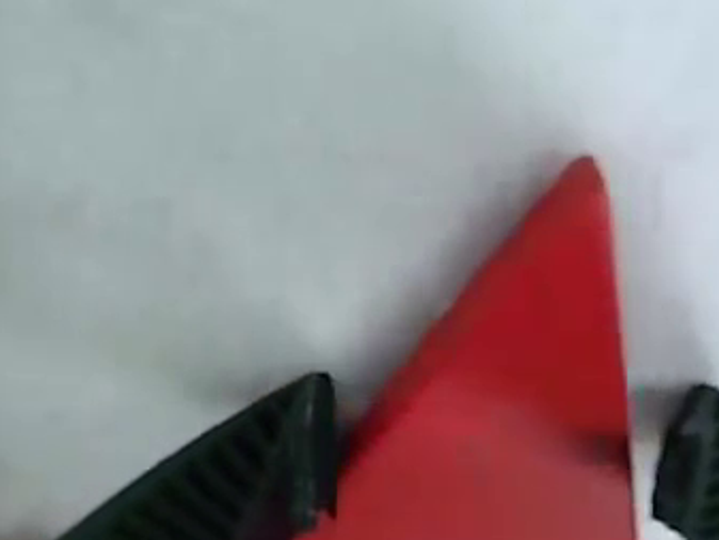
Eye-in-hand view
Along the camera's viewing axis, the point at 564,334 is 11.3 centimeters out.
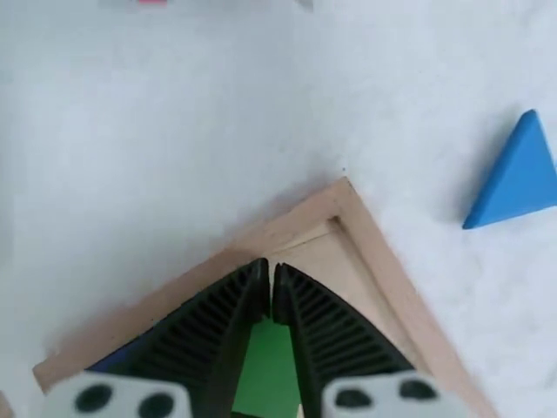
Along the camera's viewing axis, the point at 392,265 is 13.5 centimeters out.
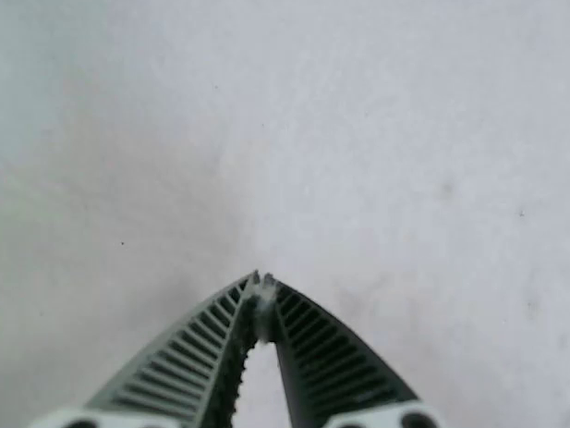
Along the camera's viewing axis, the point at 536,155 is 15.9 centimeters out.
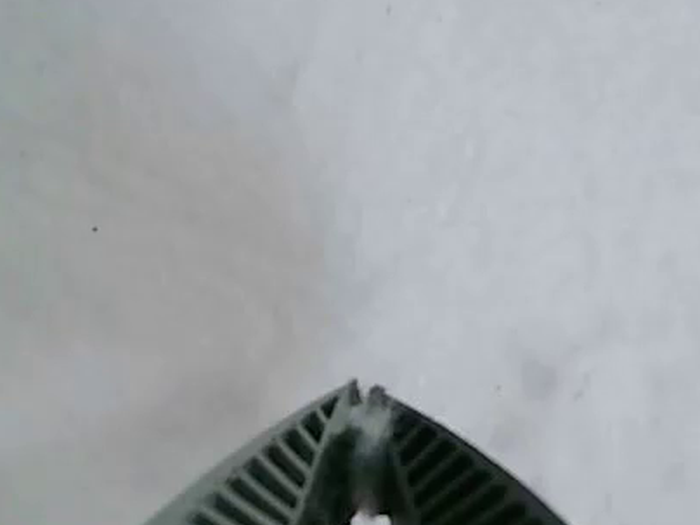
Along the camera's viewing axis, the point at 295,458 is 10.4 centimeters out.
